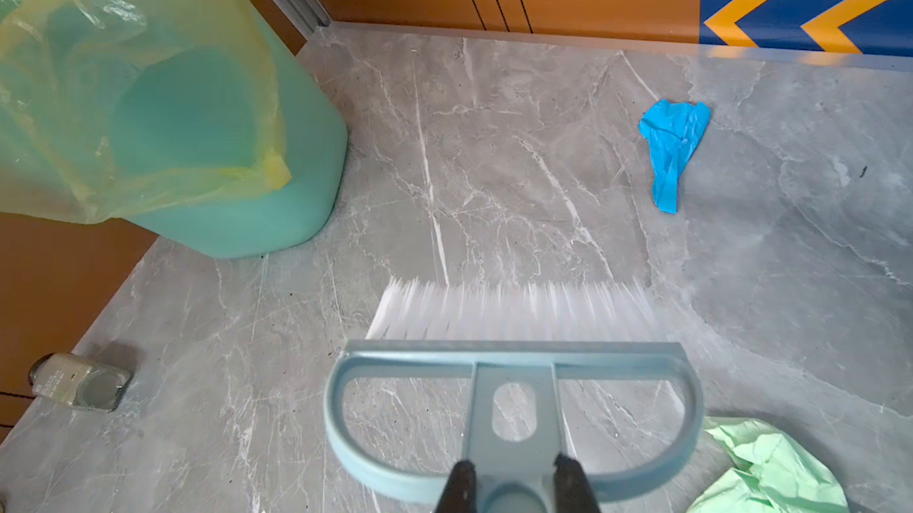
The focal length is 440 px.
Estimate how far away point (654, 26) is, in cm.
46.6
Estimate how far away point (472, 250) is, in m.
0.41
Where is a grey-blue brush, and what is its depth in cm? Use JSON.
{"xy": [515, 354], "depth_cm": 11.7}
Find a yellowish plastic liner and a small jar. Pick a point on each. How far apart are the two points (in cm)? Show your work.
Yellowish plastic liner: at (109, 58), depth ≈ 25.3 cm
Small jar: at (80, 382), depth ≈ 44.5 cm
Offset across the image ≈ 31.5 cm
Depth offset = 44.5 - 25.3 = 19.2 cm
Total distance = sqrt(offset across the image^2 + depth offset^2) = sqrt(31.5^2 + 19.2^2) = 36.9 cm
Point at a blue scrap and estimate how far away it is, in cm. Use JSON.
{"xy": [672, 145], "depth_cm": 36.9}
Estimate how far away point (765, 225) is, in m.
0.33
